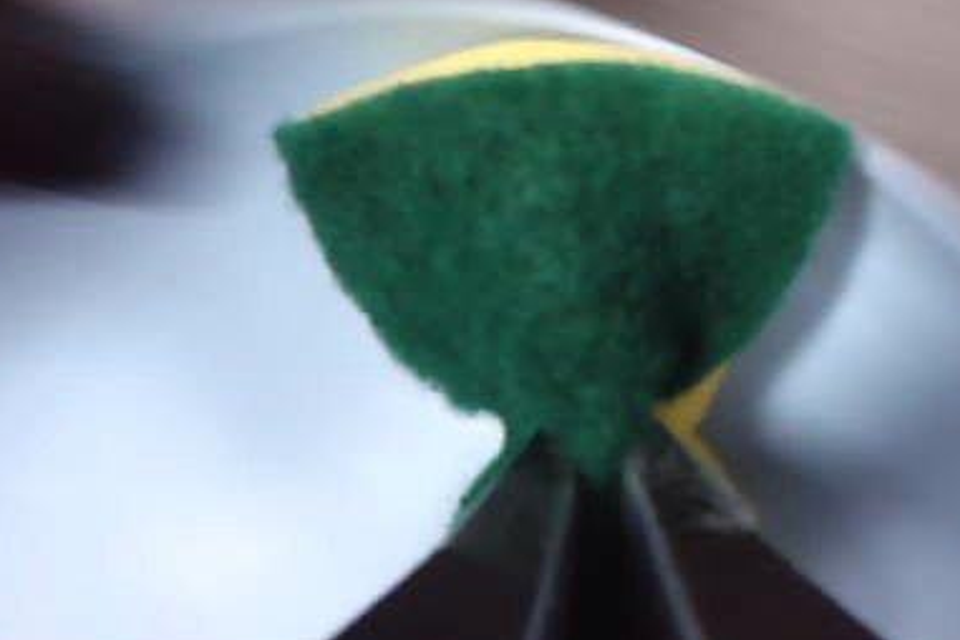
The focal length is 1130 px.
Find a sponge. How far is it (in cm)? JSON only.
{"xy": [565, 225], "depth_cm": 12.7}
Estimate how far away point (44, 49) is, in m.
0.154
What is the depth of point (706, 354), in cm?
13.3
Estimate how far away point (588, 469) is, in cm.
11.7
